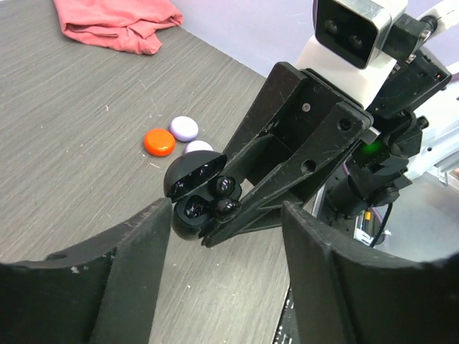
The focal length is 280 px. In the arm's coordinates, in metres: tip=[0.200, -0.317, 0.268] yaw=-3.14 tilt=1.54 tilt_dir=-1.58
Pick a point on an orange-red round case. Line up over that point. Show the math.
Orange-red round case: pixel (159, 141)
Where the gripper would land: (219, 215)
Offset right in the picture ≈ -0.047 m
Offset up in the picture ≈ 0.232 m
Picture right, in the arm's axes = (cos(yaw), sin(yaw)) = (cos(-3.14), sin(-3.14)) = (-1.000, -0.002)
Picture up, in the arm's axes = (-sin(yaw), cos(yaw)) = (0.002, -1.000)
Move = offset right × picture right + offset up × picture up = -0.047 × (-1.000, -0.002) + 0.232 × (0.002, -1.000) = (0.047, -0.232) m
Goal = tip + move = (0.200, -0.317) + (0.047, -0.232) = (0.247, -0.549) m
Length of the move = √(0.047² + (-0.232)²) = 0.237 m
Already lined up (within 0.02 m)? 0.237 ≥ 0.02, so no
